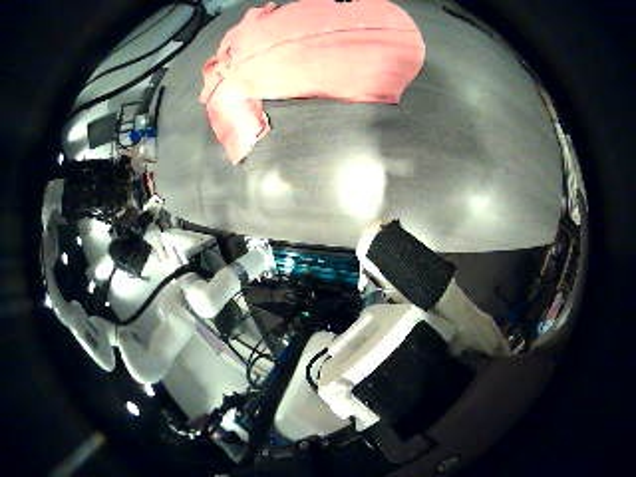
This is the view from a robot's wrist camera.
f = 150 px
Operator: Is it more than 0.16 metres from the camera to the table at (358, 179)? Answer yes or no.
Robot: yes
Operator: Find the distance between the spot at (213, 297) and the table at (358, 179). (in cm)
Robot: 46.3 centimetres
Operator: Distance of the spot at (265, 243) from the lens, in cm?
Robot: 55.1 centimetres
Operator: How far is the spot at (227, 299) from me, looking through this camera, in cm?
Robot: 39.3 centimetres
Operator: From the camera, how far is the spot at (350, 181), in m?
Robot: 0.274 metres
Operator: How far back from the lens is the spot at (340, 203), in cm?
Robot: 29.9 centimetres
